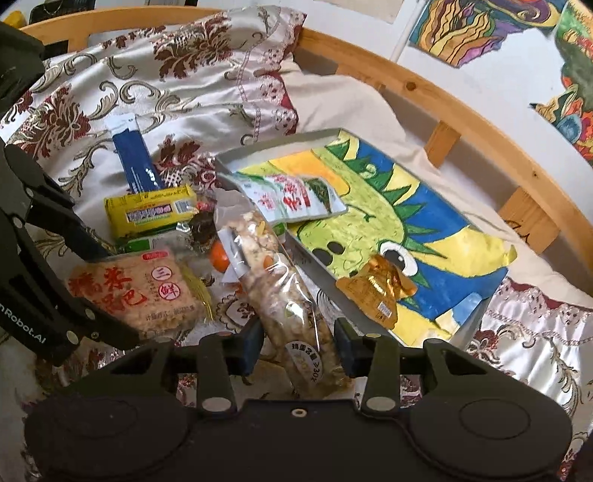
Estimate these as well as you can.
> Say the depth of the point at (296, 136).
About 42.4 cm from the camera.
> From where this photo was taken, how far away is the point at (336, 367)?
Its depth is about 12.5 cm.
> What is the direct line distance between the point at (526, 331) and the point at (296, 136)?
Around 44.2 cm.
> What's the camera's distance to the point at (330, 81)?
About 48.8 cm.
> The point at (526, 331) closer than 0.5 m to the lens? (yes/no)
Yes
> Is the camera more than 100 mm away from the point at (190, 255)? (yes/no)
Yes
